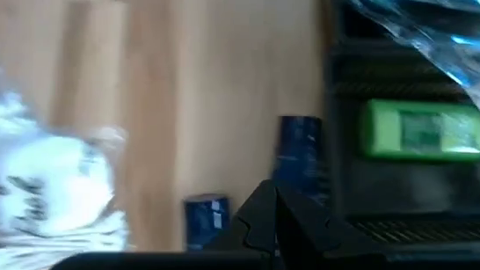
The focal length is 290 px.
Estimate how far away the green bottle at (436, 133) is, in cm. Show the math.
Real size ≈ 3.6 cm
Opposite edges: (435, 159), (438, 103)
Apparent size = √((438 − 435)² + (159 − 103)²) = 56 px
Distance = focal length × real size / apparent size = 290 × 3.6 / 56 = 18.6 cm
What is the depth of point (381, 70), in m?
0.175
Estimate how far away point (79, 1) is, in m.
0.211
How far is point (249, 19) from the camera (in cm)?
21.6
